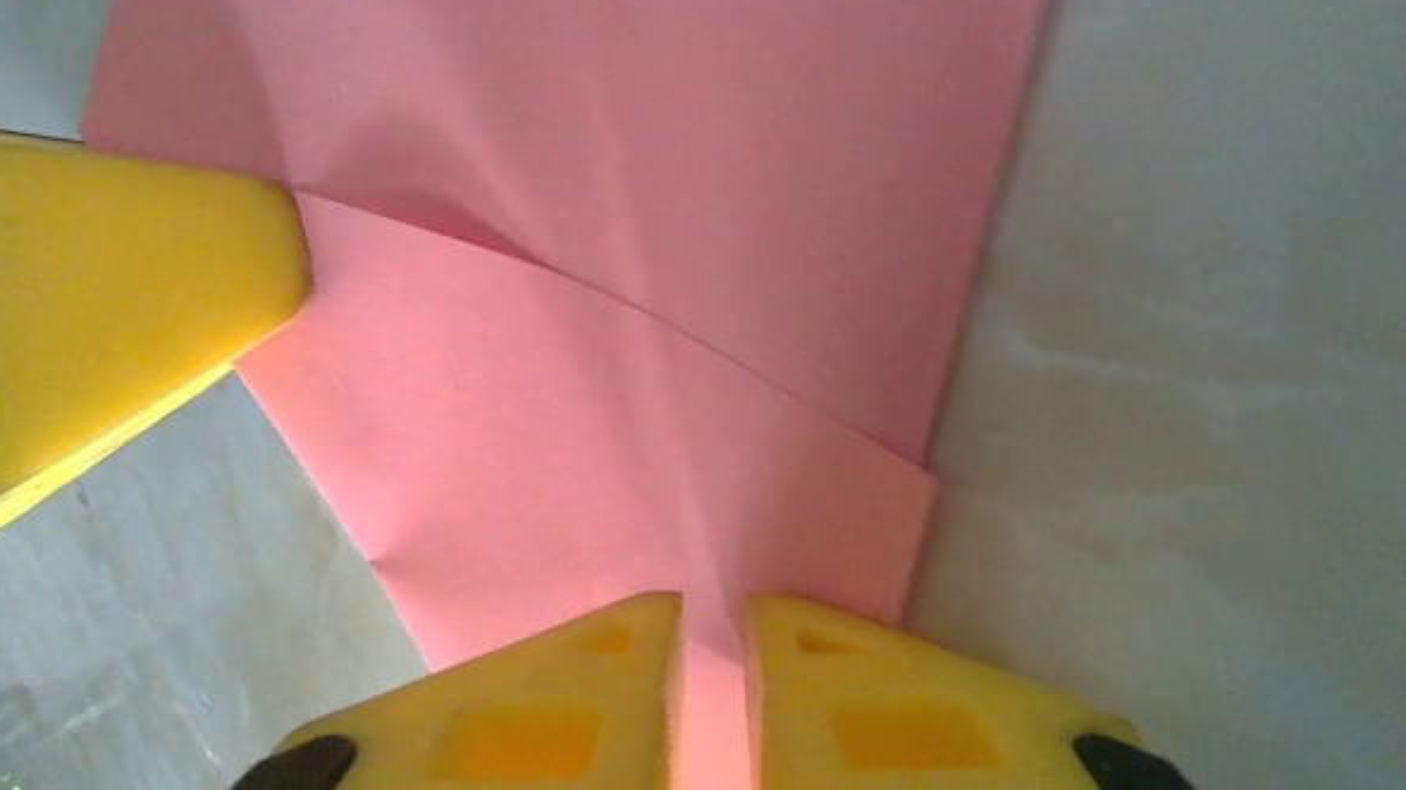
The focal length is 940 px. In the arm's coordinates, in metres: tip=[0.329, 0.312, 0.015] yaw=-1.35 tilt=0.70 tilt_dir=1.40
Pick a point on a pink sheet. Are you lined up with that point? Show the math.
Pink sheet: pixel (667, 60)
Spot straight below the gripper: (735, 626)
Offset right in the picture: about -0.008 m
Offset up in the picture: about 0.057 m
Picture right, in the arm's axes = (cos(yaw), sin(yaw)) = (cos(-1.35), sin(-1.35)) = (0.219, -0.976)
Picture up, in the arm's axes = (-sin(yaw), cos(yaw)) = (0.976, 0.219)
Move = offset right * picture right + offset up * picture up = -0.008 * (0.219, -0.976) + 0.057 * (0.976, 0.219) = (0.054, 0.020) m
Goal = tip + move = (0.329, 0.312) + (0.054, 0.020) = (0.383, 0.332) m
Distance to move = sqrt(0.054^2 + 0.020^2) = 0.058 m
Lined up (within 0.02 m)? 0.058 >= 0.02, so no
